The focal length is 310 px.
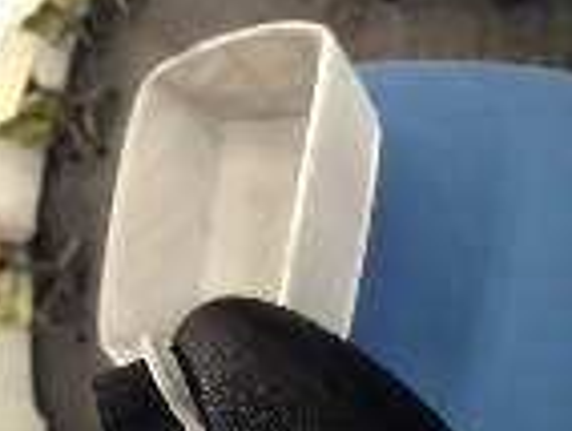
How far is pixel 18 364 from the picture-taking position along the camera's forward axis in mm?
2074

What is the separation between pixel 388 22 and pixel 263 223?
48.28 inches

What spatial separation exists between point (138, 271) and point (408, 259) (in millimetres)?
302

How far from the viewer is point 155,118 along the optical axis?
1.064 feet

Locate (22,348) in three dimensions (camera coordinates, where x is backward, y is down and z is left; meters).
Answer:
(-2.119, 1.291, 2.439)

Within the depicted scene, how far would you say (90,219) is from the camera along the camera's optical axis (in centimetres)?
187.2

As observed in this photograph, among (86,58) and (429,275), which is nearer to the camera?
(429,275)

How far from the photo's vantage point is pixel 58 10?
1947mm

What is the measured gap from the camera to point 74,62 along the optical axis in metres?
2.404

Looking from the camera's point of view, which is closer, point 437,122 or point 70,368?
point 437,122

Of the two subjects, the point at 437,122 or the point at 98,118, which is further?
the point at 98,118

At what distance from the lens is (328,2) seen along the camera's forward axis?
130.1 centimetres

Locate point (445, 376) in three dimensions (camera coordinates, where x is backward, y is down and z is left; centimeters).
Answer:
(-30.3, 17.0, -17.9)

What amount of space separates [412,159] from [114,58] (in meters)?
2.545

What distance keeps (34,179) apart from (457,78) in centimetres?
305.4

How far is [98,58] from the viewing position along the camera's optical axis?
2.203 metres

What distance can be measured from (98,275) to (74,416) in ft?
4.330

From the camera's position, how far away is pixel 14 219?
2.065 meters

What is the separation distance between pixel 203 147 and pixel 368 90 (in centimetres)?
22.3

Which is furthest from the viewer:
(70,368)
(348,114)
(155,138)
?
(70,368)

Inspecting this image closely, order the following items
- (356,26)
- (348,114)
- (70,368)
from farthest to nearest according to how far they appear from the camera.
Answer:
(70,368) → (356,26) → (348,114)

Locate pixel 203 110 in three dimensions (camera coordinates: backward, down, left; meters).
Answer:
(-0.371, -0.133, 0.099)

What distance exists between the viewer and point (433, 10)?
3.560ft
